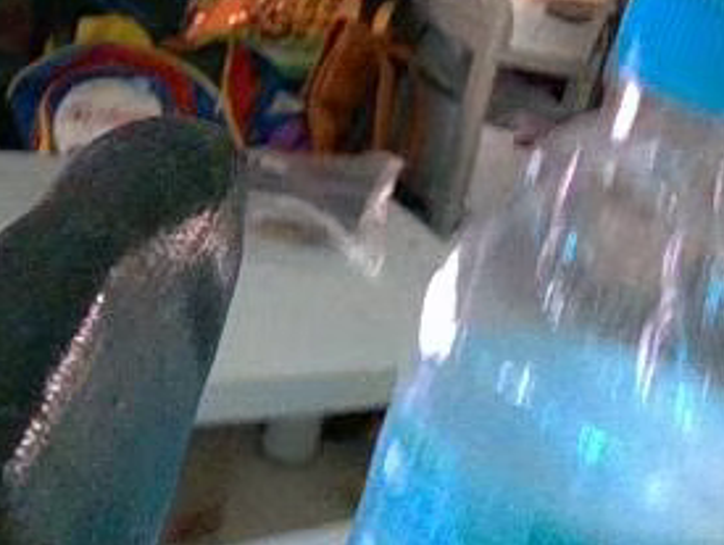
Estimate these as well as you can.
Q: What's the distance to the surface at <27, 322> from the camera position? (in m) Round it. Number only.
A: 0.07
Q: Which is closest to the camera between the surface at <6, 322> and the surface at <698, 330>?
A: surface at <6, 322>
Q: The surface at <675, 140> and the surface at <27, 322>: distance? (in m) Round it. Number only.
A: 0.08
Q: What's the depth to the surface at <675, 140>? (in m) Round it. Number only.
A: 0.13
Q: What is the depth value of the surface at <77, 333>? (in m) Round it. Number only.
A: 0.07
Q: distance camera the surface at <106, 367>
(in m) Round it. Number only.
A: 0.07
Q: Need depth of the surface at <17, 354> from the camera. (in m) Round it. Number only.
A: 0.07
